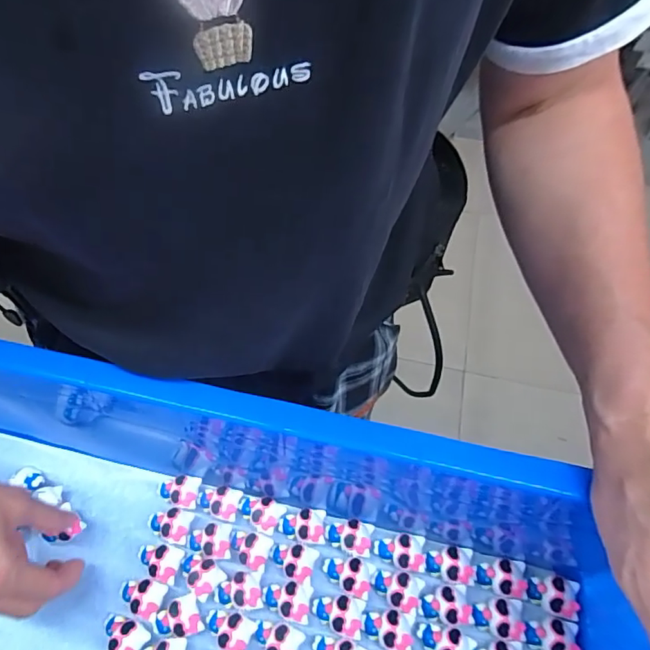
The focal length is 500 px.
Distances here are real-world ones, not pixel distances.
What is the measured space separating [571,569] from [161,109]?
15.32 inches

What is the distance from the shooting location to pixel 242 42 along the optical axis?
6.35 inches

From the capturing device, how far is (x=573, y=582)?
362 mm

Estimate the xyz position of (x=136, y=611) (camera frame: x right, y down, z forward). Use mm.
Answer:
(-132, 200, 321)

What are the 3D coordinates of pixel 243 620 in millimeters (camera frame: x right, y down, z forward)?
(-58, 205, 328)

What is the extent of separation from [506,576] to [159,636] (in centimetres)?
24.4

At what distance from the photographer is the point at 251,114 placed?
17.9 cm

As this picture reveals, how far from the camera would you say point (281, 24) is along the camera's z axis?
160 millimetres

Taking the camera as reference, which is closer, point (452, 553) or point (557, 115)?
point (557, 115)

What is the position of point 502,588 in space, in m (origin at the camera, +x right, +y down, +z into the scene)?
(0.120, 0.184, 0.354)

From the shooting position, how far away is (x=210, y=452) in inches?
15.46

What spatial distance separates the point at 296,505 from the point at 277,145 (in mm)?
282

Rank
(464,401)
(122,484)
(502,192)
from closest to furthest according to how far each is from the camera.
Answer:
(502,192) → (122,484) → (464,401)

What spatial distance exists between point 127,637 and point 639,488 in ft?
1.03

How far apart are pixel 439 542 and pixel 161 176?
1.046 feet

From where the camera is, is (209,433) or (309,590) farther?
(209,433)

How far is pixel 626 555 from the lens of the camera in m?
0.24

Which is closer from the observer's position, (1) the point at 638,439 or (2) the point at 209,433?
(1) the point at 638,439

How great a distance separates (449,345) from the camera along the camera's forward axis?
137.8 cm

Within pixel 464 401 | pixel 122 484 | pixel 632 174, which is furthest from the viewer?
pixel 464 401

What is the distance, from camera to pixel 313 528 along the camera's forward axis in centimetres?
36.8

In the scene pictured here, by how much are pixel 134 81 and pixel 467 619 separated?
0.37 meters

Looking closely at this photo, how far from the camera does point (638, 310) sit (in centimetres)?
27.3
